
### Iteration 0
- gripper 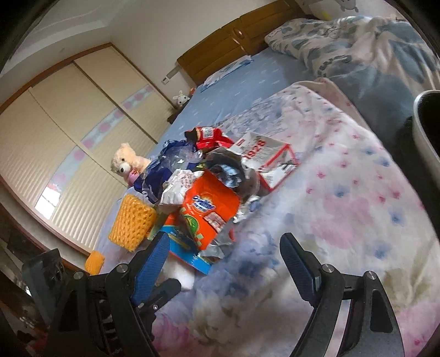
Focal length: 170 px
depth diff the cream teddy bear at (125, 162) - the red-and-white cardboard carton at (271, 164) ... 0.413 meters.
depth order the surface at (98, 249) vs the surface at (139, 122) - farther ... The surface at (139, 122).
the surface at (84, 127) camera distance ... 1.206 meters.
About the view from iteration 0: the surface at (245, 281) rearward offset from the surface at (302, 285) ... 0.060 meters.
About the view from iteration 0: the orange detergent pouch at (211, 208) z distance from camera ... 0.144 meters.

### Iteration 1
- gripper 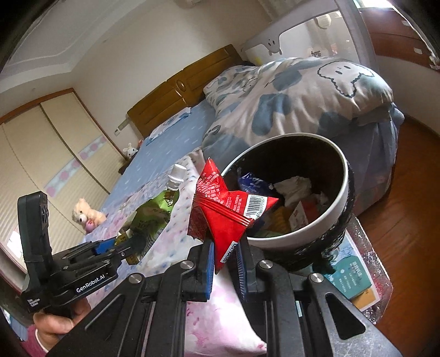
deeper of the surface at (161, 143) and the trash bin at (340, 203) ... The surface at (161, 143).
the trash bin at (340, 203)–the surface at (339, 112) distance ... 0.262 meters.
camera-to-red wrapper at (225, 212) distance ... 0.110 meters.
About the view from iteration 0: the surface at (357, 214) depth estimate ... 0.101 meters.
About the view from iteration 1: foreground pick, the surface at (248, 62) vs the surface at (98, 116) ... The surface at (248, 62).
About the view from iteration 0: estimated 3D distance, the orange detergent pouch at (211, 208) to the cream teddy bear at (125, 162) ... 0.583 meters.
